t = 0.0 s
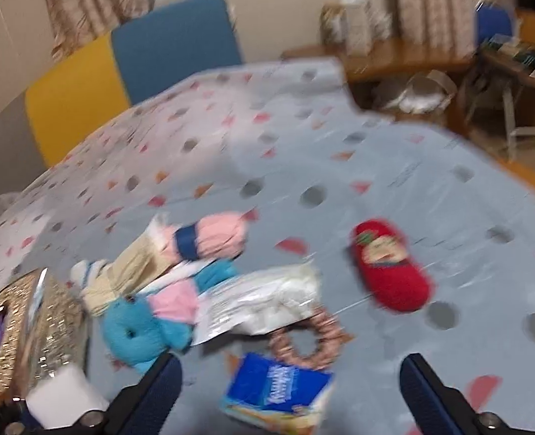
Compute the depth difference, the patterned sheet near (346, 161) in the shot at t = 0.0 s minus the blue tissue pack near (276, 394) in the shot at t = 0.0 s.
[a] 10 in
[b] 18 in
a

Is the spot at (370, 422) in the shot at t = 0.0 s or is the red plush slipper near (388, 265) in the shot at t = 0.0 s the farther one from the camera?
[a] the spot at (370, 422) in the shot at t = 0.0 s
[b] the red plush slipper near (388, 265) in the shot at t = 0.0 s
b

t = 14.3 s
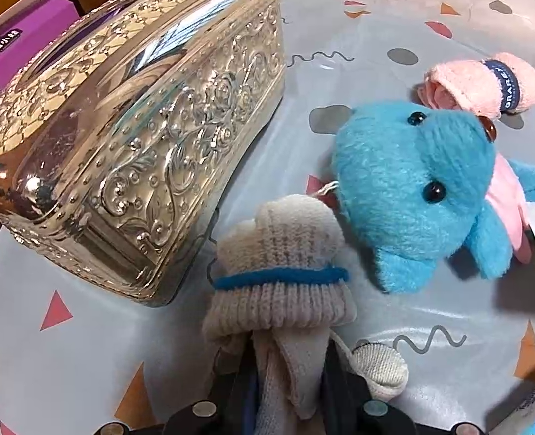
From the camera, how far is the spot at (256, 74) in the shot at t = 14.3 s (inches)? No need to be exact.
6 in.

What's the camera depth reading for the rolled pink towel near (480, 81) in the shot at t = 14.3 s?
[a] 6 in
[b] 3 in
a

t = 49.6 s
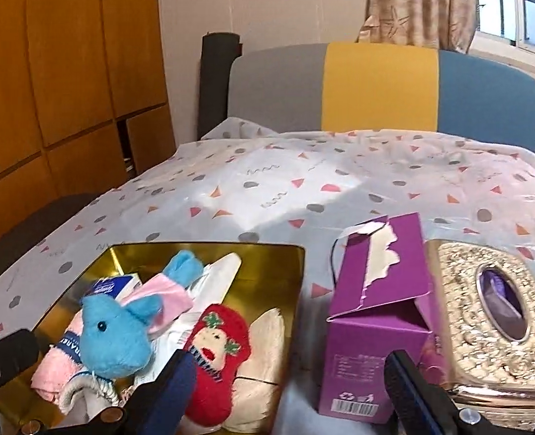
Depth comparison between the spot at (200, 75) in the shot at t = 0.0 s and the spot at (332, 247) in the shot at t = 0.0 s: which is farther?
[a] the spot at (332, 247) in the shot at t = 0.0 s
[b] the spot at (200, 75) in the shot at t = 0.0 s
b

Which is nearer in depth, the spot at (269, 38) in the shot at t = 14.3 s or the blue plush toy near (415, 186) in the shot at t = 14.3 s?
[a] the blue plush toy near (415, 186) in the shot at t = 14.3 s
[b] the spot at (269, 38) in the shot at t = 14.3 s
a

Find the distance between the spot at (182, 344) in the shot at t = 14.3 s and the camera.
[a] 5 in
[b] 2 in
a

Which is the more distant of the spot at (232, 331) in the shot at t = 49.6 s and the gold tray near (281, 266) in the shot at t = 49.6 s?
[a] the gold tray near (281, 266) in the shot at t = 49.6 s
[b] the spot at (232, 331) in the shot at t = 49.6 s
a

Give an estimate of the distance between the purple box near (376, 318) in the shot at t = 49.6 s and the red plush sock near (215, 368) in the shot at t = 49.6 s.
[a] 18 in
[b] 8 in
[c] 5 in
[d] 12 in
c

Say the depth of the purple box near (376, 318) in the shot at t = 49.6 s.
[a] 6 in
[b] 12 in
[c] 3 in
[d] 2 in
a

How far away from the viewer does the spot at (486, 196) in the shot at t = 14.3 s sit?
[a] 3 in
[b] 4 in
b

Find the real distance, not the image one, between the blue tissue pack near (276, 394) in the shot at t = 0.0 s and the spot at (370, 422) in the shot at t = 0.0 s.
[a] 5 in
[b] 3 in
b

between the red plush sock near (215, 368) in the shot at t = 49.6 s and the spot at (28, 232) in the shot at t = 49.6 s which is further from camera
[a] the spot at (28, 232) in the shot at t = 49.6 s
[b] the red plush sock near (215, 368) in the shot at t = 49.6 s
a

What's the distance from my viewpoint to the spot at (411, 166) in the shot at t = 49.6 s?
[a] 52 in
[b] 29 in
b

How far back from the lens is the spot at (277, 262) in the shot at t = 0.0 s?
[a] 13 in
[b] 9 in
a

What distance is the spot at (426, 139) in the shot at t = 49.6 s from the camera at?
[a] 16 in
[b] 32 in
b

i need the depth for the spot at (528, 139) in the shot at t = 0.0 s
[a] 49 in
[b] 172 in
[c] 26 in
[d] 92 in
a

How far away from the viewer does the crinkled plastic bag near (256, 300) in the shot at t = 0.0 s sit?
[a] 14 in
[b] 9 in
b

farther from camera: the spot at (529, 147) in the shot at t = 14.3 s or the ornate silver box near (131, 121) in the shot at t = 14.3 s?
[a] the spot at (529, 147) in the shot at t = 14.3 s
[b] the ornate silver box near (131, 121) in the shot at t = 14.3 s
a

